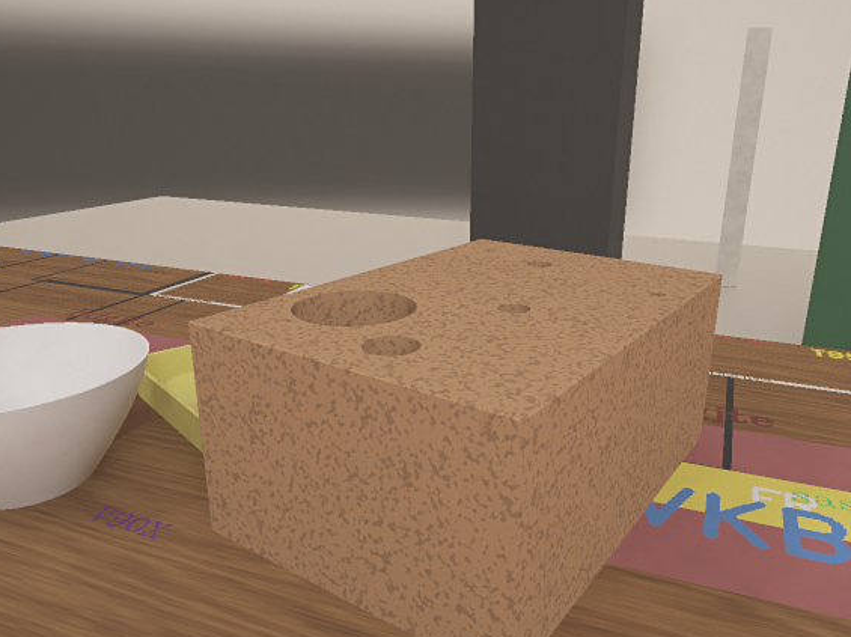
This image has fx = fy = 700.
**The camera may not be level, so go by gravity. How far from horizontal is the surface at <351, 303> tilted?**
90°

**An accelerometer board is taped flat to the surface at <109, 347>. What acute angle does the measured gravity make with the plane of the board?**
21°

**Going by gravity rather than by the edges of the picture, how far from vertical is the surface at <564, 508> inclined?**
0°

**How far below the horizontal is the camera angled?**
18°

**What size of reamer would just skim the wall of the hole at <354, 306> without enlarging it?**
4 cm

